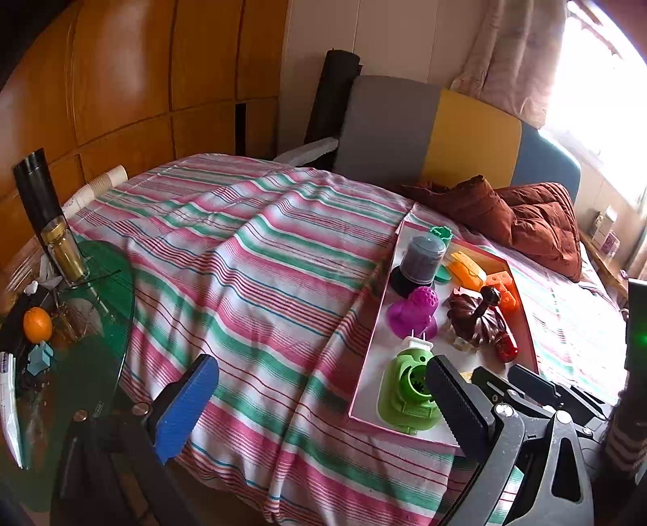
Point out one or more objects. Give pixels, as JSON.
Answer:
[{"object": "wooden wardrobe", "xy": [121, 81]}, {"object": "green glass side table", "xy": [109, 324]}, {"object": "tall dark bottle", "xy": [49, 227]}]

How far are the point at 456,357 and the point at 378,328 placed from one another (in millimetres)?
89

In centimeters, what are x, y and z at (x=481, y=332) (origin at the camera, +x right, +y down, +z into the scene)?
(15.4, 4.8, 20.1)

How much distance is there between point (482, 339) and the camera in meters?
0.200

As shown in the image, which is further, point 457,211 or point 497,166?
point 497,166

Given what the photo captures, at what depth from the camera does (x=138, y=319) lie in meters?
0.213

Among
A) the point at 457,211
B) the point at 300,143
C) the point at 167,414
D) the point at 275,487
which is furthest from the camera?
the point at 300,143

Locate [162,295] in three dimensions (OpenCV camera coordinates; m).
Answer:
(-0.172, 0.014, 0.232)

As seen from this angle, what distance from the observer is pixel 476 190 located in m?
0.389

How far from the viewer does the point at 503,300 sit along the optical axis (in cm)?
25.9

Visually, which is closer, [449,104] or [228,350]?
[228,350]

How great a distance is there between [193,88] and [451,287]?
1.059 meters

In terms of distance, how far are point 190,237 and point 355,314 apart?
0.868ft

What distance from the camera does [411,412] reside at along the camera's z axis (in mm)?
145

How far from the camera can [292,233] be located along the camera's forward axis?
35.7cm

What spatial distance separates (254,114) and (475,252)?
1.237 metres

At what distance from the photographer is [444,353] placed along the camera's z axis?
0.221 metres

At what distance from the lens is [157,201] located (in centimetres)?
41.6
